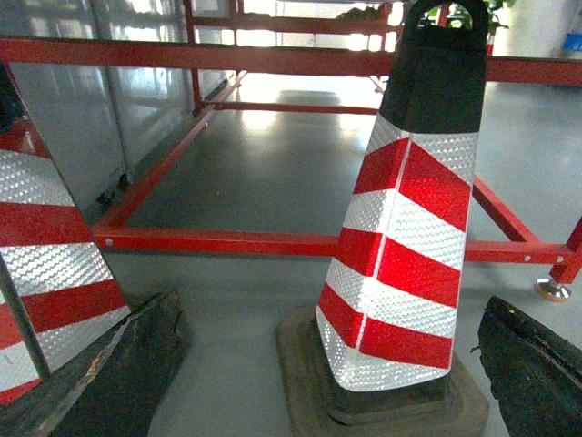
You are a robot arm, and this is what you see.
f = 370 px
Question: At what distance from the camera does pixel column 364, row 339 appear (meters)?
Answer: 0.556

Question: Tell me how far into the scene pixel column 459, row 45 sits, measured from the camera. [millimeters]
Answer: 415

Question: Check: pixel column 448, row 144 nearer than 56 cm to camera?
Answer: Yes.

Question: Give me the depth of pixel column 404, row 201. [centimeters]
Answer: 46.9

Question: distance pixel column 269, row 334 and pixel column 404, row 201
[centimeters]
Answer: 47.6

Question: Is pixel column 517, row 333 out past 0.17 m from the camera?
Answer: No.

